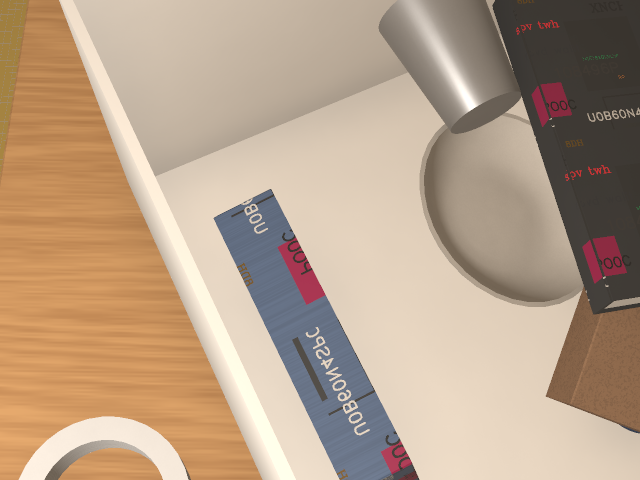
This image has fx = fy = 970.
The 3D distance between the cup at column 453, row 58 and the bowl at column 498, row 213 comes to 11 cm.
The bowl at column 498, row 213 lies at roughly 60 cm from the camera.
Of the cup at column 453, row 58 and the spot at column 101, row 253, the camera is closer to the cup at column 453, row 58.
The distance from the camera to the spot at column 66, row 46 is 73 cm.
The spot at column 531, row 180 lies at roughly 62 cm from the camera.
The spot at column 500, row 281 has a depth from the camera of 58 cm.
The spot at column 392, row 249 has a depth from the camera of 66 cm.
